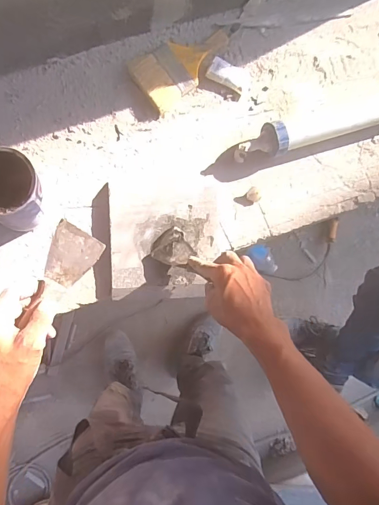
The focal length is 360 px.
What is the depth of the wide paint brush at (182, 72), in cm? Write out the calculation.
Edges: (143, 94), (225, 30)
Actual span across the line of sight ≈ 19.5 cm
Apparent span = √((225 − 143)² + (94 − 30)²) = 104 px
Depth = focal length × actual span ÷ apparent span = 360 × 19.5 ÷ 104 = 67.5 cm
